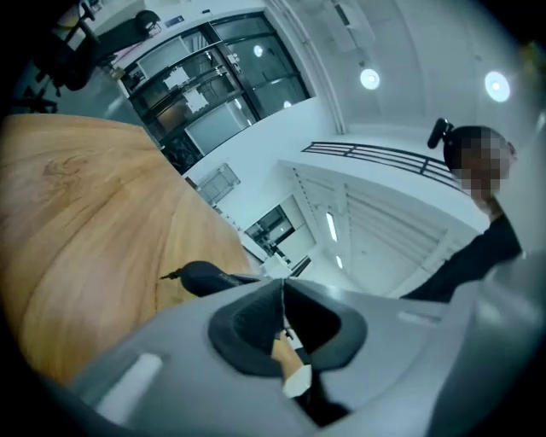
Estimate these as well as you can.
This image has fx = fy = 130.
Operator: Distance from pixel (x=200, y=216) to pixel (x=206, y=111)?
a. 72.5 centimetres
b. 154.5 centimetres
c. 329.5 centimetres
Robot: c
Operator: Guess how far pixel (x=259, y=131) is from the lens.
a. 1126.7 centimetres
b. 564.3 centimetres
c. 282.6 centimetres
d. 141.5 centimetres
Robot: c
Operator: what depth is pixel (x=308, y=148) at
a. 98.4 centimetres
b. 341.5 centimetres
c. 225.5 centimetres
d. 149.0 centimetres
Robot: b
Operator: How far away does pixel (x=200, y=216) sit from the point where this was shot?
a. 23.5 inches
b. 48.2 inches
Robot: a
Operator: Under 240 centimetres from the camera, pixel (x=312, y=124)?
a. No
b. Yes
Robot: a
